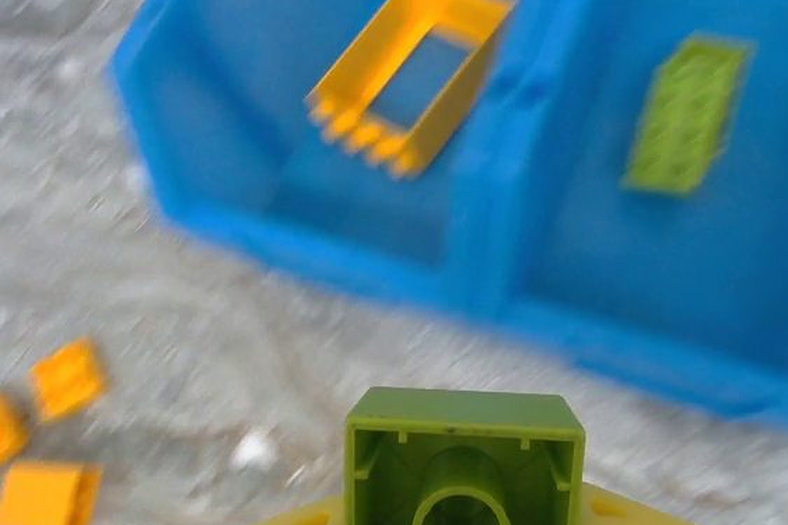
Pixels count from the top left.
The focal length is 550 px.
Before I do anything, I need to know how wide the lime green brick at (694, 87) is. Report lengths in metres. 0.038 m
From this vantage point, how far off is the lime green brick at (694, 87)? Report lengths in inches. 9.9 in
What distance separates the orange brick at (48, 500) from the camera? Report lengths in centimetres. 25.9 cm
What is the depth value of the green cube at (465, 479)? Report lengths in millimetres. 73 mm
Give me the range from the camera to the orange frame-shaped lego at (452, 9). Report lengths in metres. 0.301 m
